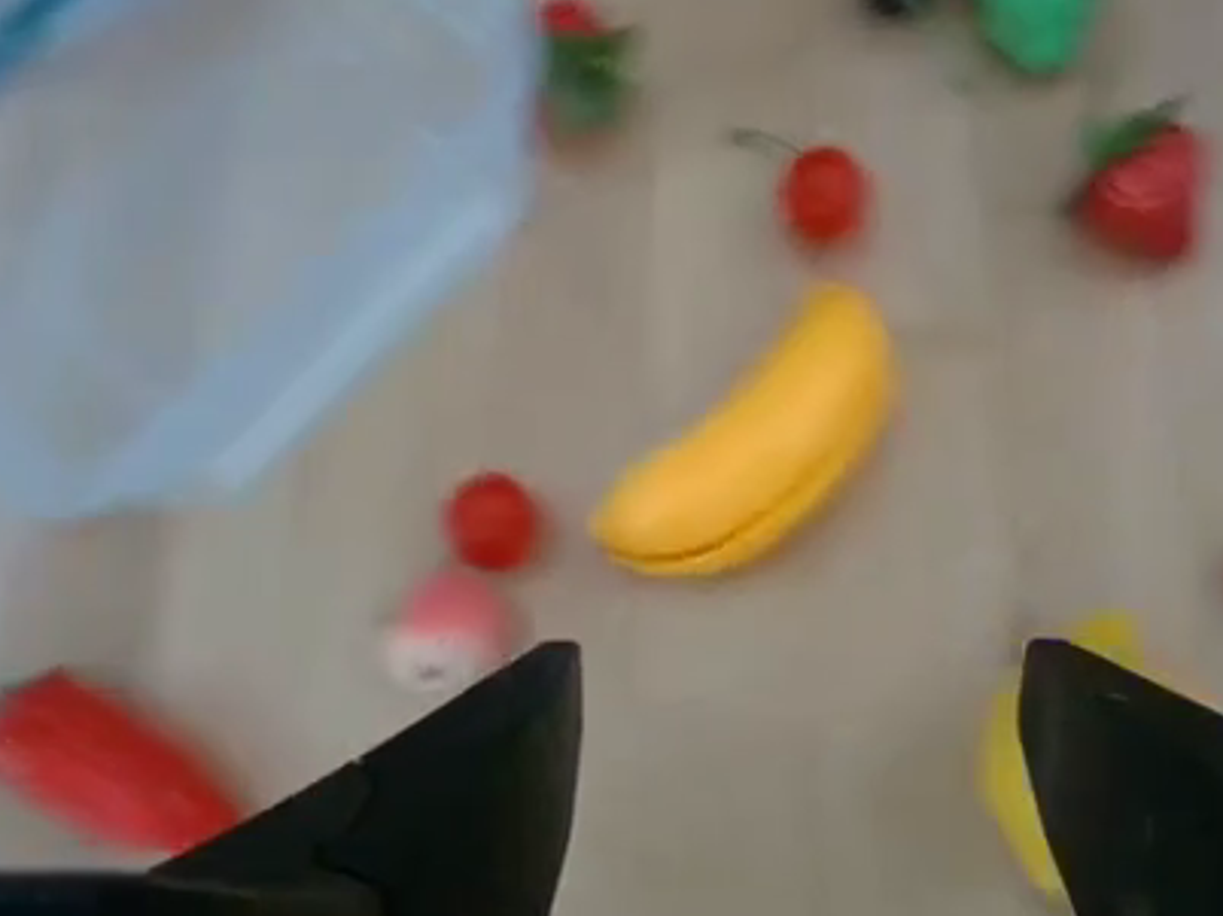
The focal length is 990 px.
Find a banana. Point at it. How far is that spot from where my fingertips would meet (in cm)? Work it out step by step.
Where the fingertips would meet: pixel (782, 694), depth ≈ 11.0 cm
Banana: pixel (752, 442), depth ≈ 23.7 cm
Ahead = object depth − fingertip depth = 23.7 − 11.0 = 12.7 cm
Right of the fingertips ≈ 0.5 cm
Down from the fingertips ≈ -3.8 cm
Straight-line distance = √(ahead² + right² + down²) = √(12.7² + 0.5² + (-3.8)²) = 13.3 cm
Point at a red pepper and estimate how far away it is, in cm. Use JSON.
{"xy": [101, 762], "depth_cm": 24.2}
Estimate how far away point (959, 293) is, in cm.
27.4
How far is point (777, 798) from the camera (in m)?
0.244
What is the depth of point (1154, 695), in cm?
9.0
